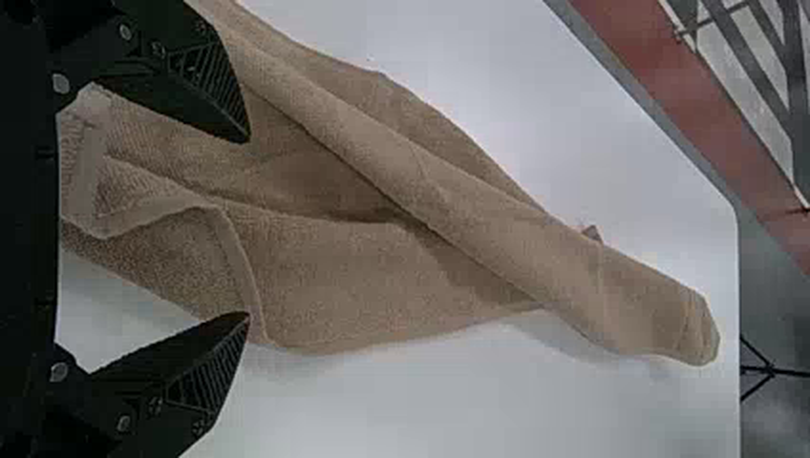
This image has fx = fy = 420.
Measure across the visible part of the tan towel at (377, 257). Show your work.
Actual size ≈ 19.7 cm
Opposite edges: (331, 352), (445, 119)
Apparent size = √((445 - 331)² + (352 - 119)²) = 259 px
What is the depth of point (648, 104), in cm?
249.8
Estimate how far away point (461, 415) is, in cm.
33.0
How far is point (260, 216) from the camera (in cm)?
24.4
